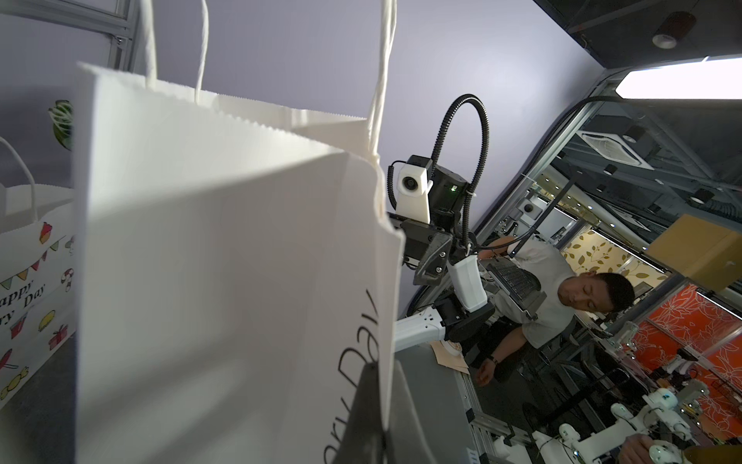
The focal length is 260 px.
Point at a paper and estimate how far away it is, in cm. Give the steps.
Pixel: (452, 361)
Edge pixels: (432, 348), (468, 371)
Apparent size = √((468 - 432)² + (371 - 348)²) = 43 px
Physical size ≈ 16.6 cm
Depth = focal length × physical size / apparent size = 260 × 16.6 / 43 = 100.4 cm
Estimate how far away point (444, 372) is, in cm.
90.2
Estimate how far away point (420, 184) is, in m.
0.30
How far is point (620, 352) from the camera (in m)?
2.33
